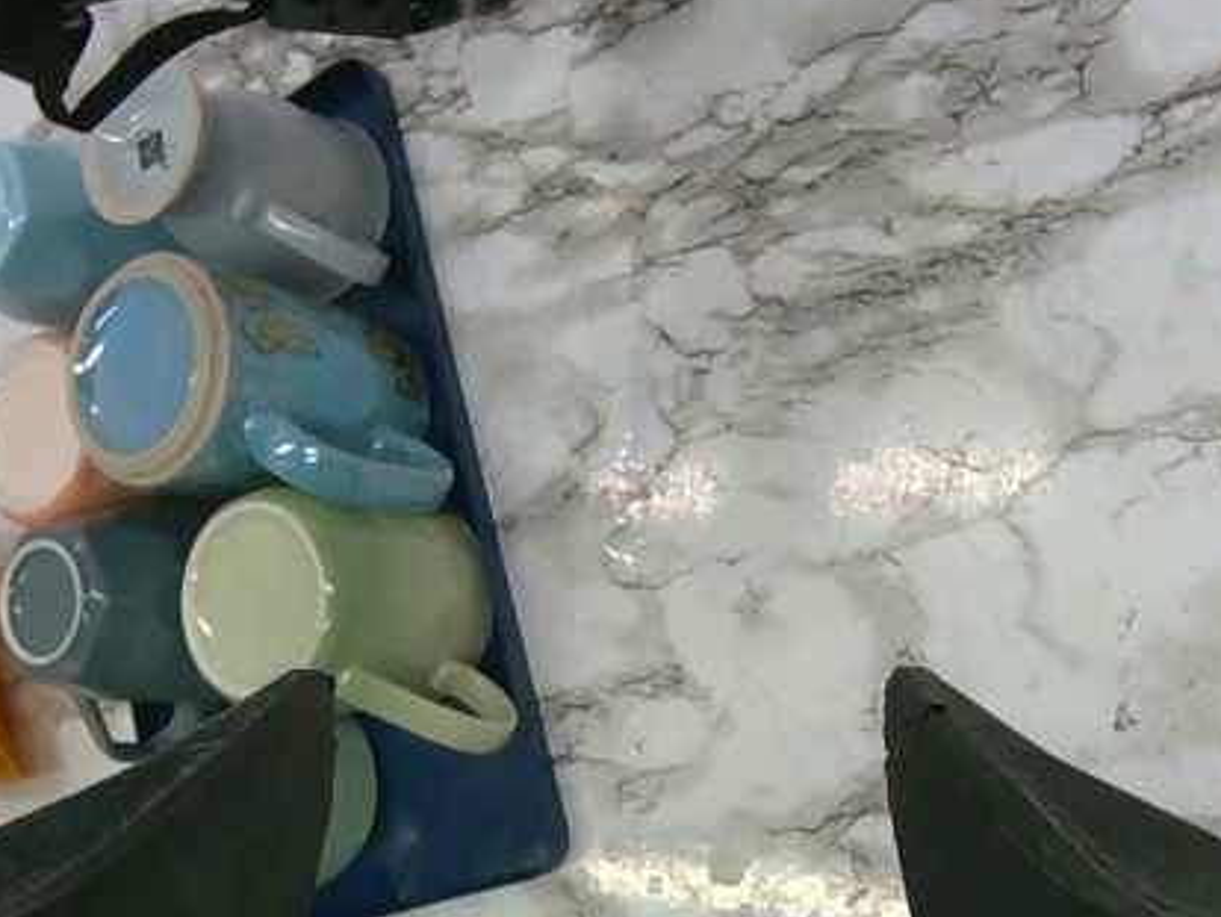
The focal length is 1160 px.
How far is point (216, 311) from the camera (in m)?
0.396
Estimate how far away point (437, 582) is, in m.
0.442
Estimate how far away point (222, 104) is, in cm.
44.0
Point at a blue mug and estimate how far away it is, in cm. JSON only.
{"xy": [216, 381], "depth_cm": 39.4}
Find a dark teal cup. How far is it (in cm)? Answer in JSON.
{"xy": [92, 585], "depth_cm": 42.0}
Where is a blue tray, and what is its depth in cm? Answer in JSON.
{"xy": [464, 824], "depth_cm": 46.8}
